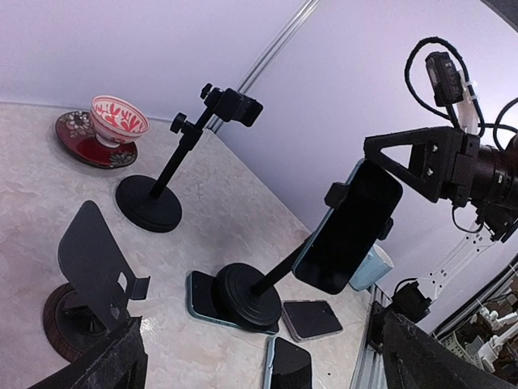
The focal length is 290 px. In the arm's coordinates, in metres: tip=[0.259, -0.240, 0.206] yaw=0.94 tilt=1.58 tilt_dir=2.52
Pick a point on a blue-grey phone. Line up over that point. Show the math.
Blue-grey phone: at (200, 304)
Spot straight below the gripper: below the image
Offset right in the image ≈ 0.045 m
Offset up in the image ≈ 0.180 m
Image right, in the arm's axes = (cos(yaw), sin(yaw)) = (cos(0.94), sin(0.94)) = (0.590, 0.808)
Image up, in the arm's axes = (-sin(yaw), cos(yaw)) = (-0.808, 0.590)
Move = offset right · image right + offset up · image up = 0.045 · (0.590, 0.808) + 0.180 · (-0.808, 0.590) = (-0.119, 0.143) m
Goal = tip + move = (0.259, -0.240) + (-0.119, 0.143) = (0.140, -0.097) m
Length of the move = √((-0.119)² + 0.143²) = 0.186 m
Already lined up (within 0.02 m)? 0.186 ≥ 0.02, so no
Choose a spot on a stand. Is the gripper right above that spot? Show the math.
Stand: at (146, 202)
Spot straight below the gripper: below the image
Offset right in the image ≈ -0.080 m
Offset up in the image ≈ 0.297 m
Image right, in the arm's axes = (cos(yaw), sin(yaw)) = (cos(0.94), sin(0.94)) = (0.590, 0.808)
Image up, in the arm's axes = (-sin(yaw), cos(yaw)) = (-0.808, 0.590)
Move = offset right · image right + offset up · image up = -0.080 · (0.590, 0.808) + 0.297 · (-0.808, 0.590) = (-0.287, 0.111) m
Goal = tip + move = (0.259, -0.240) + (-0.287, 0.111) = (-0.028, -0.129) m
Length of the move = √((-0.287)² + 0.111²) = 0.308 m
Lined up (within 0.02 m)? 0.308 ≥ 0.02, so no
